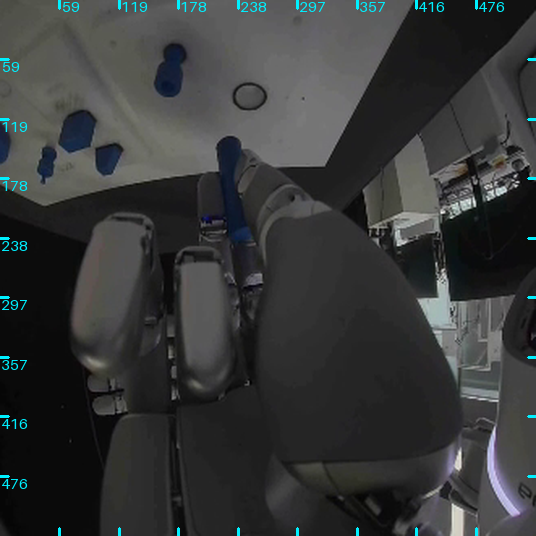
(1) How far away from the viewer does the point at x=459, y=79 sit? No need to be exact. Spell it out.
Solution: Ten centimetres.
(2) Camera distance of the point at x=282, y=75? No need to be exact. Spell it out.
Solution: Eleven centimetres.
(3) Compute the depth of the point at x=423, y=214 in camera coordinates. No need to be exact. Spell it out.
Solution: One hundred forty centimetres.
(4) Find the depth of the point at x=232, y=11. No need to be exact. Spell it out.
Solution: Seven centimetres.
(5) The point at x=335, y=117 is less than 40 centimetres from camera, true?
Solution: Yes.
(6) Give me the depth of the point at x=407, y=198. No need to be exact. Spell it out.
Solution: One hundred thirty-four centimetres.
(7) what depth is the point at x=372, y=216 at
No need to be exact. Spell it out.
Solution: One hundred sixty-two centimetres.
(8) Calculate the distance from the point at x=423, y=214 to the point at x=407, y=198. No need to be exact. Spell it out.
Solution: Twenty-two centimetres.
